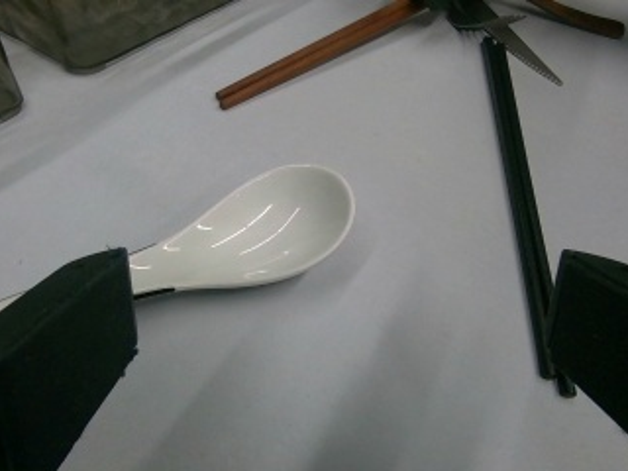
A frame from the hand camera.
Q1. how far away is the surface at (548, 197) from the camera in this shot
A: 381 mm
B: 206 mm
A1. B

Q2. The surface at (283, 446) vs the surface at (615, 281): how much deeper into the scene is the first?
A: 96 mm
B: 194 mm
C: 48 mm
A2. C

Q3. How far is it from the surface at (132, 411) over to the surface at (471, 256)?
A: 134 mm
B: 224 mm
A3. A

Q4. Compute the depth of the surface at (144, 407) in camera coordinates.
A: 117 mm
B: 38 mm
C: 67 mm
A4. A

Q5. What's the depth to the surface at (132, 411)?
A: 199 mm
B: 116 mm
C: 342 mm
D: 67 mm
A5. B

